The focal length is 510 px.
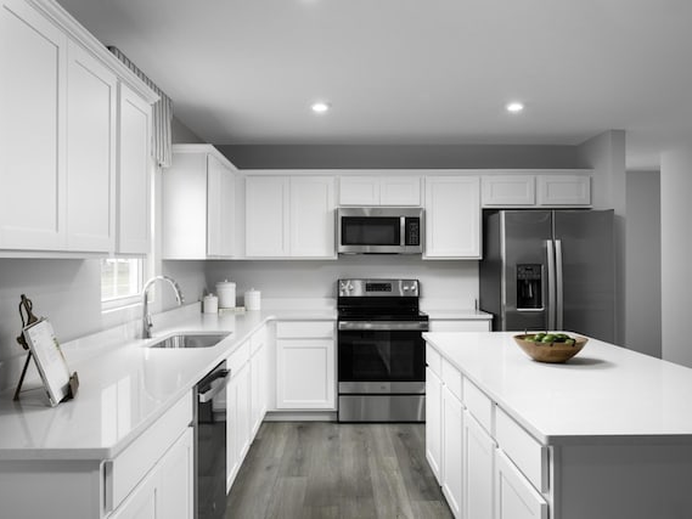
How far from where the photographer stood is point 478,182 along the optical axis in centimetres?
456

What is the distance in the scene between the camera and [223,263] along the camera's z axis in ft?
15.9

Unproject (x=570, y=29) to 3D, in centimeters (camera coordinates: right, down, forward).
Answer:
(111, -113, 250)

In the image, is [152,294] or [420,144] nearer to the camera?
[152,294]

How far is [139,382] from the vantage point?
186cm

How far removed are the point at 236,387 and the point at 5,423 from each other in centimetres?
152

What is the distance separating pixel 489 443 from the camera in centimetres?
188

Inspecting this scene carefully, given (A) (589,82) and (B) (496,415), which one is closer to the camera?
(B) (496,415)

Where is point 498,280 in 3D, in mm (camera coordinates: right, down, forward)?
(1281, 174, 4284)

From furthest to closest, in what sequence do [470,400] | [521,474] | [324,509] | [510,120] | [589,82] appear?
[510,120] → [589,82] → [324,509] → [470,400] → [521,474]

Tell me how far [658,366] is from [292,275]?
334 cm

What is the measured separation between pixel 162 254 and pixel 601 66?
3.02 metres

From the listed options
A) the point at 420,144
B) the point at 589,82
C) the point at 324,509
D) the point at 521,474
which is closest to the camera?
the point at 521,474

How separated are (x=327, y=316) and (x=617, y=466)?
310 cm

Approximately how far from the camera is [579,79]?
319 cm

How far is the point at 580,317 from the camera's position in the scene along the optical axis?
4184mm

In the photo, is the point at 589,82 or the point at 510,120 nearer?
the point at 589,82

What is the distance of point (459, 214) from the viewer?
4.57 meters

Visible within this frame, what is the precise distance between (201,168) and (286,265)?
64.5 inches

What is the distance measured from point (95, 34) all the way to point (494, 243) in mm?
3291

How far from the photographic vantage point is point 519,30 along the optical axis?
2.51 metres

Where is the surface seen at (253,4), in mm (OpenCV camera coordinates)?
(-406, -1121, 2221)

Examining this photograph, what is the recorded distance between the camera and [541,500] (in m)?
1.38
